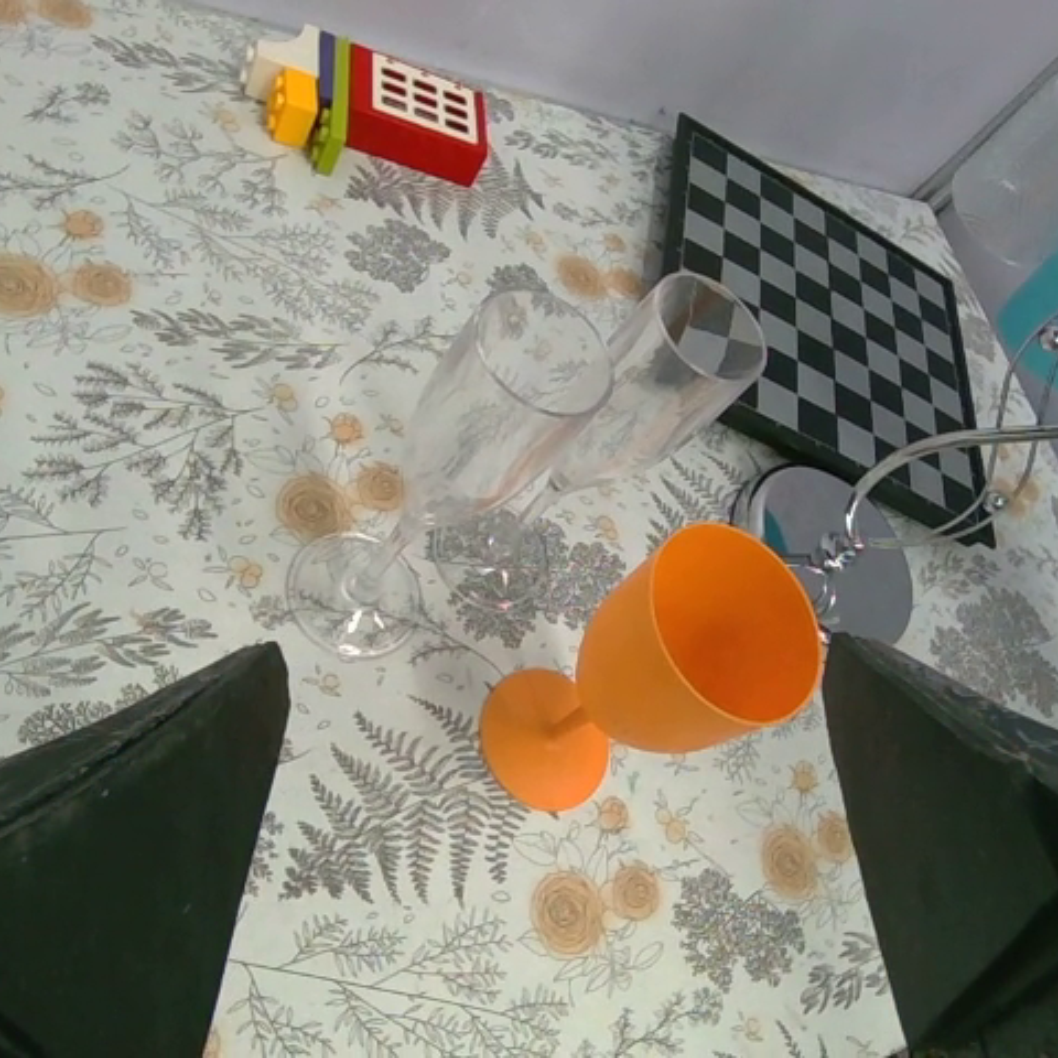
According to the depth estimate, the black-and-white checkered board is 74.0 cm from the camera.
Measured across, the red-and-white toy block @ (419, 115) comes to 9.3 cm.
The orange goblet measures 6.8 cm across.
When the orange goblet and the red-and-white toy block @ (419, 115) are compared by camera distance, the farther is the red-and-white toy block.
